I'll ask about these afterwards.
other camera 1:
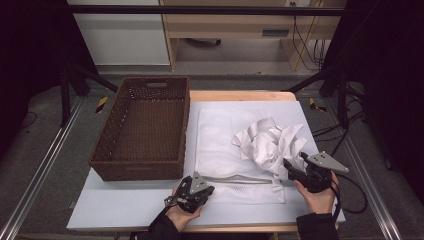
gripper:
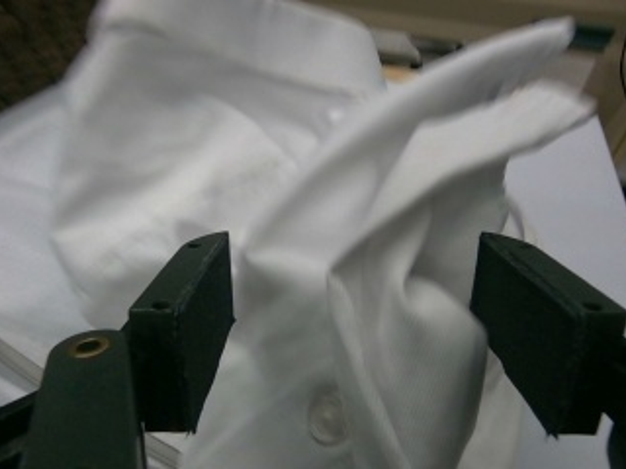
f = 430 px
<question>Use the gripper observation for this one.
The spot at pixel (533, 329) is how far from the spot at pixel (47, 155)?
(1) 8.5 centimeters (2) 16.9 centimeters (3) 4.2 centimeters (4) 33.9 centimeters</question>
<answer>4</answer>
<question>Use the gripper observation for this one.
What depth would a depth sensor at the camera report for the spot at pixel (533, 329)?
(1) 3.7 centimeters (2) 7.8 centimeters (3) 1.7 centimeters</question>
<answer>2</answer>
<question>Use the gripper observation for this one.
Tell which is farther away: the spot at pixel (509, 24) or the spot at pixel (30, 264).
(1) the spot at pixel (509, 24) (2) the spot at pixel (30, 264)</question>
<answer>1</answer>
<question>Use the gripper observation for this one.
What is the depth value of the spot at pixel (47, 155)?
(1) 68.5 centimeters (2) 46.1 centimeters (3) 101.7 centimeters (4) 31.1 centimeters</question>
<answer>4</answer>
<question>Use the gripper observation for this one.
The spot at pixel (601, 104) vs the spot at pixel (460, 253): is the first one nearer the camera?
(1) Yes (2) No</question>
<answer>2</answer>
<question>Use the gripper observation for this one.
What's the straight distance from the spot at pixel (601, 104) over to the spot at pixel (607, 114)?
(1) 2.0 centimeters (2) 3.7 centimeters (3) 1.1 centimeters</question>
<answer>2</answer>
